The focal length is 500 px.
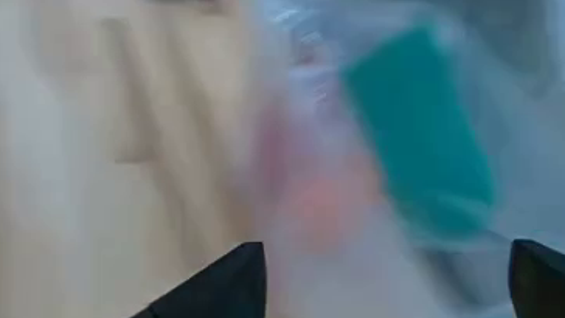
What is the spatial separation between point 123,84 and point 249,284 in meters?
0.37

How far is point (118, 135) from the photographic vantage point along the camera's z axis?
0.40 metres

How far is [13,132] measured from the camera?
36.9 centimetres

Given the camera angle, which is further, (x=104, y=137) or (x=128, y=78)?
(x=128, y=78)

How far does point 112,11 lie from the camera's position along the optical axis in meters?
0.50

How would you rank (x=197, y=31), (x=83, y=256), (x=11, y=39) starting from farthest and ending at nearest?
1. (x=197, y=31)
2. (x=11, y=39)
3. (x=83, y=256)

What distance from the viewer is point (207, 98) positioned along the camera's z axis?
462mm

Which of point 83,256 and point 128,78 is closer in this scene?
point 83,256

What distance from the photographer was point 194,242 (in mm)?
353

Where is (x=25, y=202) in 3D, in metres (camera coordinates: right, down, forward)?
(-0.162, 0.028, 0.336)

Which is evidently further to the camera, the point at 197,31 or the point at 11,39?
the point at 197,31

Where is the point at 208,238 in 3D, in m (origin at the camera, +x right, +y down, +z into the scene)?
(-0.051, 0.056, 0.360)

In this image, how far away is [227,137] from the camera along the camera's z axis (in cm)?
43.7

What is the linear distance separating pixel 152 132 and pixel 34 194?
10.2 centimetres

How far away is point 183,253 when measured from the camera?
1.131ft

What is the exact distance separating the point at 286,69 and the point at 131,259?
158 millimetres

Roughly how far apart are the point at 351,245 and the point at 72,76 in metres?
0.28

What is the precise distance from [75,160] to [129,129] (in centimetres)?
5.2

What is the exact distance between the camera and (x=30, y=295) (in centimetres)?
29.4

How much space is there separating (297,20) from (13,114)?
0.22 metres

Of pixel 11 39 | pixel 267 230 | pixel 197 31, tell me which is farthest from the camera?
pixel 197 31

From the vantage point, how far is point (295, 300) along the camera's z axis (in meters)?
0.34

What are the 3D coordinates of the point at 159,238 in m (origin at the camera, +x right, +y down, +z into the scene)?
(-0.082, 0.054, 0.348)
